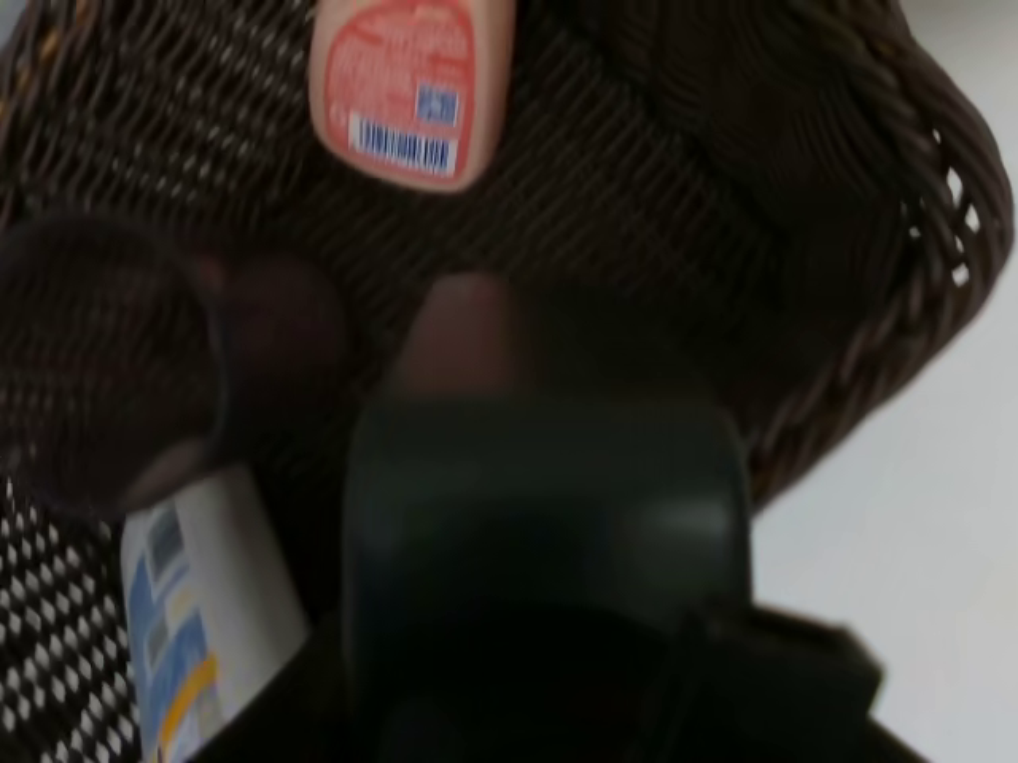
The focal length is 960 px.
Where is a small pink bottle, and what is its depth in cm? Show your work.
Location: (411, 88)
Edges: (309, 96), (506, 96)
Apparent size = 506 - 309 = 197 px
Physical size ~ 5.4 cm
Distance = focal length * physical size / apparent size = 960 * 5.4 / 197 = 26.3 cm
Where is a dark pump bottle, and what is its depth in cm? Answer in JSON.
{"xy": [120, 366], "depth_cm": 32.4}
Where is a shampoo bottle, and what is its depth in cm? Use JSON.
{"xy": [199, 622], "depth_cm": 25.0}
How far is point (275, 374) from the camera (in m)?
0.26
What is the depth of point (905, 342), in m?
0.19
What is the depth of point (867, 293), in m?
0.21
